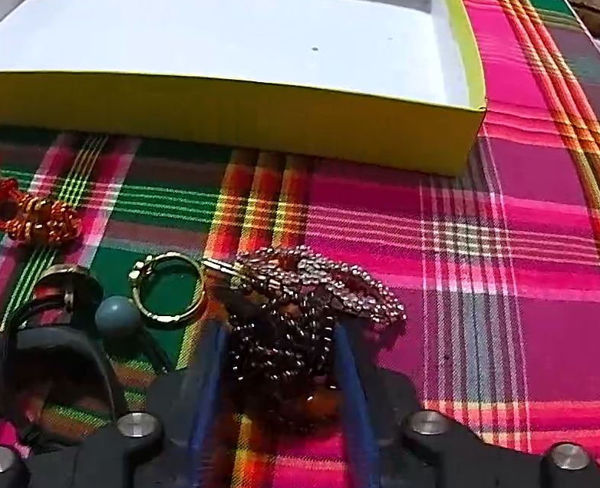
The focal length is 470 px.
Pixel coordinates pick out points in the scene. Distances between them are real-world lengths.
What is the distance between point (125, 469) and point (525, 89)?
230 mm

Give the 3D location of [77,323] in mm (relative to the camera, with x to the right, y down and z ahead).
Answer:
(-63, 24, 124)

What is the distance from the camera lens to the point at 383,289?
0.140 metres

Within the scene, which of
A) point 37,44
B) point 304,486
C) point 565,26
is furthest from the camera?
point 565,26

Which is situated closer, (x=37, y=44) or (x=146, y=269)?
(x=146, y=269)

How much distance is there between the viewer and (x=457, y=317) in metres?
0.140

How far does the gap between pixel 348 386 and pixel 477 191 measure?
102mm

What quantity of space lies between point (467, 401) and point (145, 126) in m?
0.148

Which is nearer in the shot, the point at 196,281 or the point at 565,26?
the point at 196,281

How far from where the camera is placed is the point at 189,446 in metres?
0.075

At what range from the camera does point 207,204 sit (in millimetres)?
159

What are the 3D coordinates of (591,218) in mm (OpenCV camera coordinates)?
(117, -9, 163)

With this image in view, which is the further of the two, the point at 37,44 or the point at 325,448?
the point at 37,44

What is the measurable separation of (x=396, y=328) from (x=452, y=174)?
6.7 cm

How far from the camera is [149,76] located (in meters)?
0.149

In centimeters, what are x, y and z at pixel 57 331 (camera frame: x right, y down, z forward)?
(-6.4, 2.4, 11.3)

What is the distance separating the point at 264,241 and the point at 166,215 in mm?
35

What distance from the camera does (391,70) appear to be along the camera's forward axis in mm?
207

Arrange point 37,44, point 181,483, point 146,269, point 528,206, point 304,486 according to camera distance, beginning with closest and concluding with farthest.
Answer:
point 181,483
point 304,486
point 146,269
point 528,206
point 37,44

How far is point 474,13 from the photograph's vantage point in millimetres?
252

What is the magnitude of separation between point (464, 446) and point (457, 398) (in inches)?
2.22

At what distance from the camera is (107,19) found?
0.230m

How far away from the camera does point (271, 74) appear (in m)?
0.201
